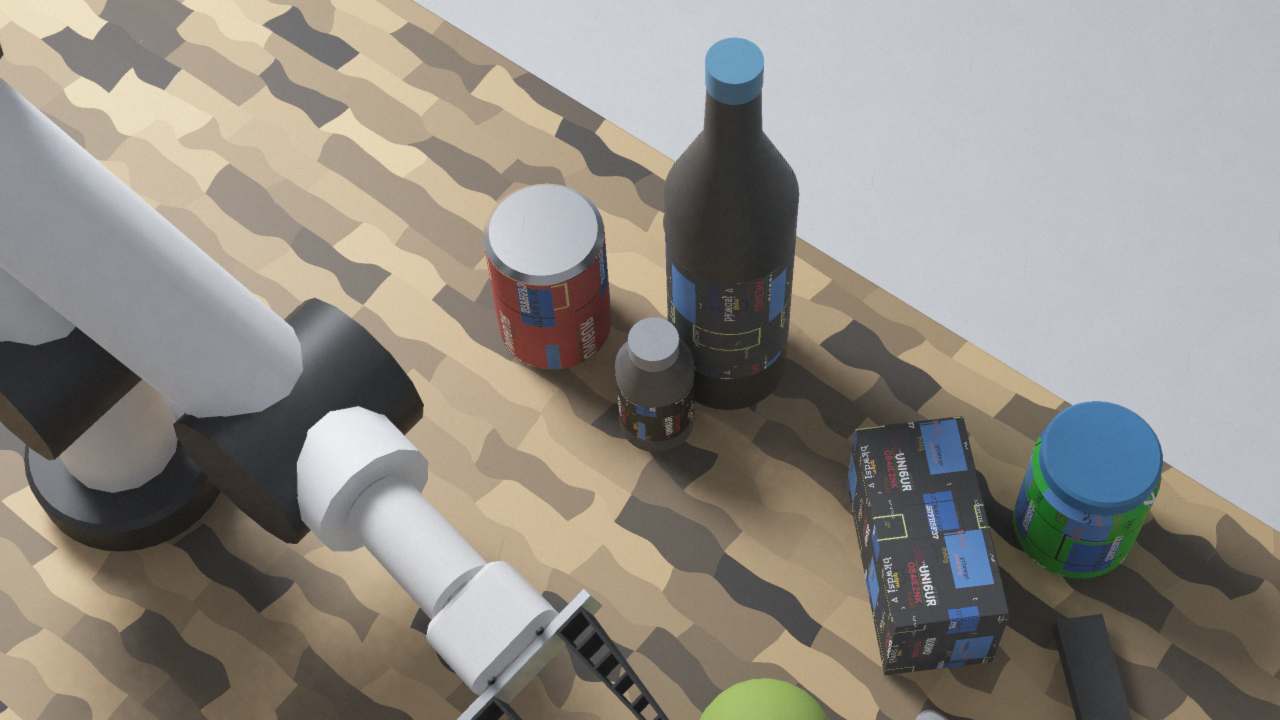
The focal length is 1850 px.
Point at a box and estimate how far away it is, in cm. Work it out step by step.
Pixel: (925, 546)
Edge pixels: (903, 423), (951, 666)
Size in pixels = √((951 - 903)² + (666 - 423)²) = 248 px
Actual size ≈ 14.4 cm
Depth = focal length · actual size / size in pixels = 1850 · 14.4 / 248 = 107.4 cm
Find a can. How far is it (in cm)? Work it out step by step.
Pixel: (549, 275)
Edge pixels: (490, 281), (607, 271)
Size in pixels = √((607 - 490)² + (281 - 271)²) = 117 px
Actual size ≈ 7.1 cm
Depth = focal length · actual size / size in pixels = 1850 · 7.1 / 117 = 112.3 cm
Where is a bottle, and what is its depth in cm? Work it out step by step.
Pixel: (655, 386)
Edge pixels: (616, 385), (693, 383)
Size in pixels = √((693 - 616)² + (385 - 383)²) = 77 px
Actual size ≈ 4.6 cm
Depth = focal length · actual size / size in pixels = 1850 · 4.6 / 77 = 110.5 cm
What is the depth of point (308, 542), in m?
1.139
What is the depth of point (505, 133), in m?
1.293
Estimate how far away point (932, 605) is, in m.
1.027
